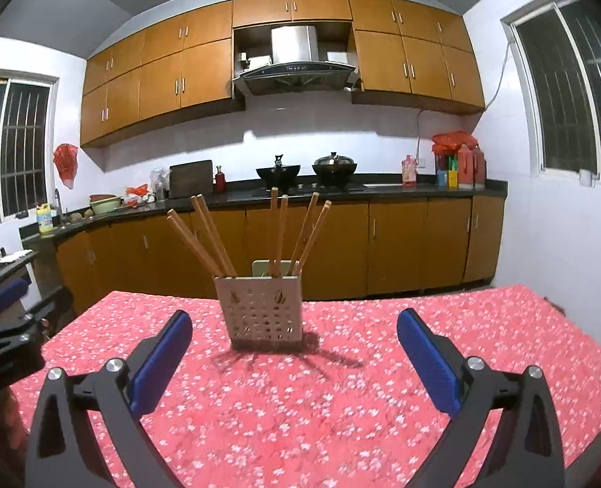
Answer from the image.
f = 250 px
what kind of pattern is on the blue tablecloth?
the tablecloth is actually pinkish red, with a pale floral pattern.
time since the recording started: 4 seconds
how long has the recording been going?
it's been going for 4 seconds.
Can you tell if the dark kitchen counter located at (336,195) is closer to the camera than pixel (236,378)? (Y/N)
N
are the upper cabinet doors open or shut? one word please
shut
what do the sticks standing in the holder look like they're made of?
they look like they're made of wood.
